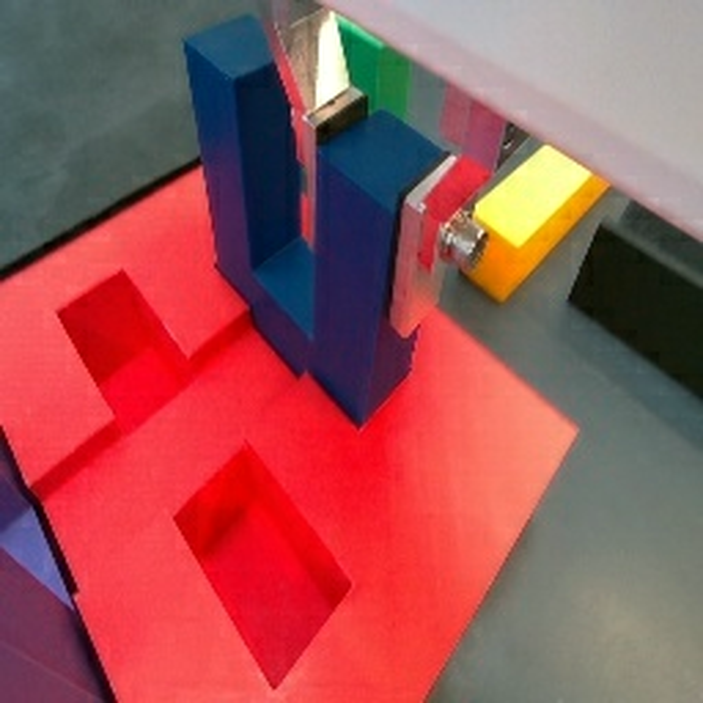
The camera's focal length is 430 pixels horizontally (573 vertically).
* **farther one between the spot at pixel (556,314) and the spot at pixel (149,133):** spot at pixel (149,133)
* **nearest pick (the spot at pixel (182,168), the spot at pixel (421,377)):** spot at pixel (421,377)
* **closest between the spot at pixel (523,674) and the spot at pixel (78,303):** spot at pixel (523,674)
